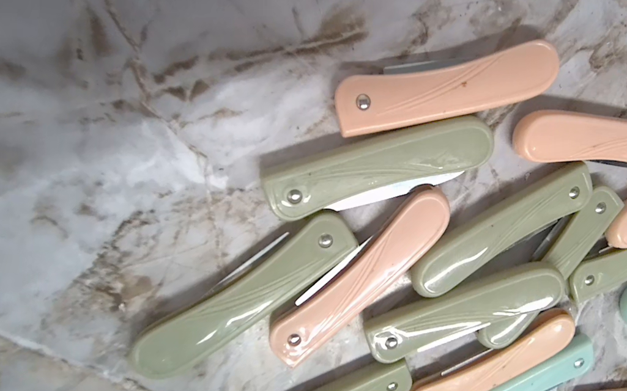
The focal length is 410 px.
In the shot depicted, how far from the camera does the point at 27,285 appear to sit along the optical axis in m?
0.178

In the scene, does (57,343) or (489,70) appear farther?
(57,343)

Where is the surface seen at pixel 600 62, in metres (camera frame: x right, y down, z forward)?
(0.135, -0.059, 0.171)

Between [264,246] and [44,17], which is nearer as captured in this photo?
[44,17]

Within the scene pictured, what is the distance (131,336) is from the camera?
188 millimetres

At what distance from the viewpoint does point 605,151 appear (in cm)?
17.1

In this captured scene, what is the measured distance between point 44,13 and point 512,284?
20.0 cm

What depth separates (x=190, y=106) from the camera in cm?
16.6

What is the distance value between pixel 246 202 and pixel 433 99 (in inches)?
3.34

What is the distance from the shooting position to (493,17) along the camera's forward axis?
163 millimetres

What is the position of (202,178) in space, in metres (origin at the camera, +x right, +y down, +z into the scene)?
(-0.040, -0.006, 0.173)

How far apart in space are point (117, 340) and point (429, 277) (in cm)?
13.0

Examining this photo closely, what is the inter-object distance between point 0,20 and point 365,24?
0.380 ft

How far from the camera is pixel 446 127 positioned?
0.163m

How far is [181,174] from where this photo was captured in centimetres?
17.2

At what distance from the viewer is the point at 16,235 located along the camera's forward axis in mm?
174

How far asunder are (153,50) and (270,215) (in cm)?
6.9

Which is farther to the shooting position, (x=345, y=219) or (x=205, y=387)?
(x=205, y=387)

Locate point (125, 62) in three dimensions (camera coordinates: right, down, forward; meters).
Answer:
(-0.061, -0.043, 0.160)

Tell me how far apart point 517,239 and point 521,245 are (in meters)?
0.014

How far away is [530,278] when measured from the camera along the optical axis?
176 millimetres
